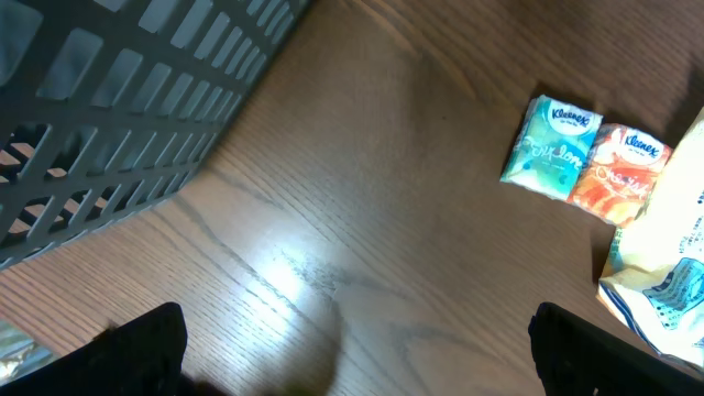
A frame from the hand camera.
> Is my end effector aligned on the grey basket at [130, 73] inside 1.8 inches?
No
> How far must the jaws travel forward to reach the level of the grey basket at [130, 73], in inches?
3.6 inches
> In a straight line, how far is the teal packet at [561, 127] from the fingertips, in inches?
10.4 inches
> Tell me whether the green packet at [25, 356] is left or right of the end effector.
Left
> Distance from the jaw tips to the green packet at [25, 356] along the approach axis, in inches?
7.0 inches
> Which direction, up or down in its own view, must the hand go to point right at the green packet at [25, 356]?
Down
